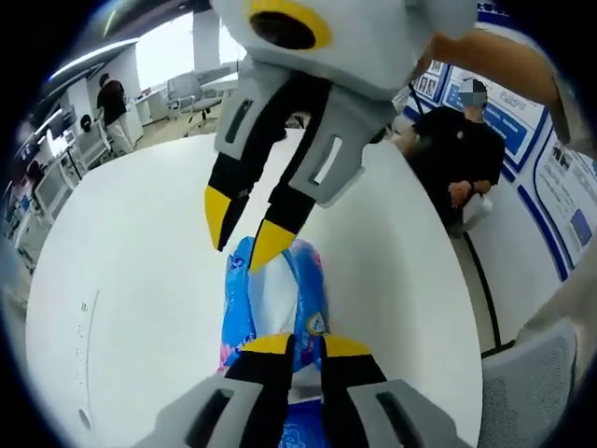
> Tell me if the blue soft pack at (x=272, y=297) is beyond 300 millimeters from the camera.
Nope.
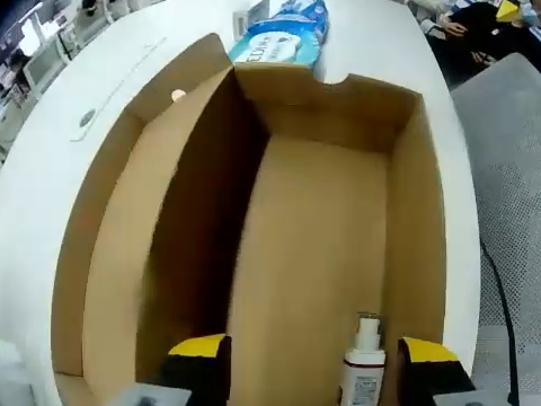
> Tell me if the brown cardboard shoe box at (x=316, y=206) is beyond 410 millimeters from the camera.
Nope.
